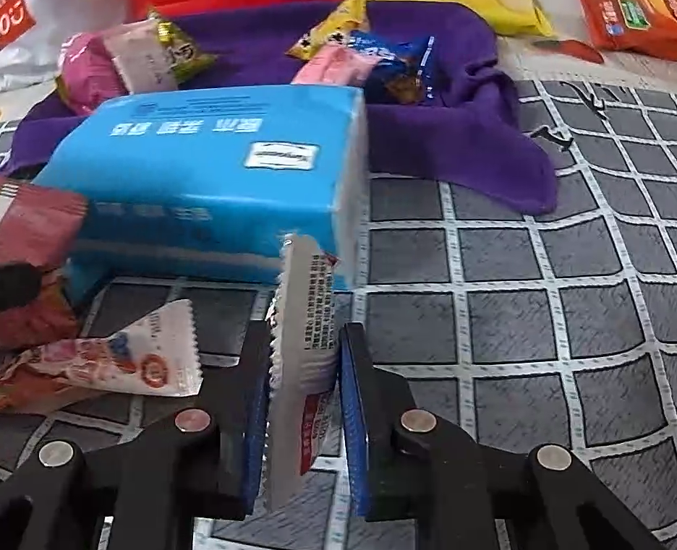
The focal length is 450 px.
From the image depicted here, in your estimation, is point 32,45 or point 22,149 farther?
point 32,45

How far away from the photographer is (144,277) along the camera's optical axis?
8.05 inches

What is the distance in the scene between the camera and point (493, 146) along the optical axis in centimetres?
21.0

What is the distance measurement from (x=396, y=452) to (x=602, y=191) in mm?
205

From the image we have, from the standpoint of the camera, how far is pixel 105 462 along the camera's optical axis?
0.069m

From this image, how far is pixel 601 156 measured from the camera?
23.0 centimetres

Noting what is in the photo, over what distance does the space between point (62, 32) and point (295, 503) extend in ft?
1.618

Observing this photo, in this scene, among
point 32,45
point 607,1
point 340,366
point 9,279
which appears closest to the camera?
point 340,366

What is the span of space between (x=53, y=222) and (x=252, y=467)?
0.151 meters

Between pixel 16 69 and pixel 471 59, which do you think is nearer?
pixel 471 59

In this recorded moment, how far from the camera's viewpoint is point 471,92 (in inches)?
9.22

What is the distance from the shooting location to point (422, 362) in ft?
0.553

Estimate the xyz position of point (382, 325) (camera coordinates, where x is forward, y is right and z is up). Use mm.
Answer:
(180, 18, -21)

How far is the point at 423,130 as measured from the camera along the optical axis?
215 millimetres

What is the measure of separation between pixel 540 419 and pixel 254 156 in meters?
0.148

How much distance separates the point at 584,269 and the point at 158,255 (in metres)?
0.195

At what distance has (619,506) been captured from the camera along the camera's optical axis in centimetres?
5.6

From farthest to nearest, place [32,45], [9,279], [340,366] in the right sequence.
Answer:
[32,45]
[9,279]
[340,366]

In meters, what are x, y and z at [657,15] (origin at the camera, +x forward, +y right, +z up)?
(0.318, 0.346, 0.255)

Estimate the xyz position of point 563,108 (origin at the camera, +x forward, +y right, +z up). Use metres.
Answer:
(0.261, 0.156, 0.109)

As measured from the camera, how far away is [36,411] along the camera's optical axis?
158 mm

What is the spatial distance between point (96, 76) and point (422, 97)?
9.11 inches

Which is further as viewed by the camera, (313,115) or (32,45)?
(32,45)
